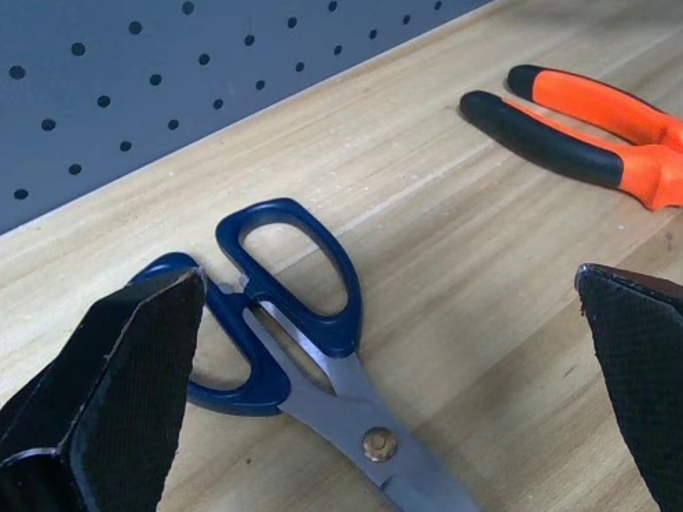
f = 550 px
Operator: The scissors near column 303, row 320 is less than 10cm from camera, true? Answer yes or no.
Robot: no
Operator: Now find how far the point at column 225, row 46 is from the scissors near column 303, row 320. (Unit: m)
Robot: It comes to 0.142m.
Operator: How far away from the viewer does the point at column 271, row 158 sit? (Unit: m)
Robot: 0.263m or so.
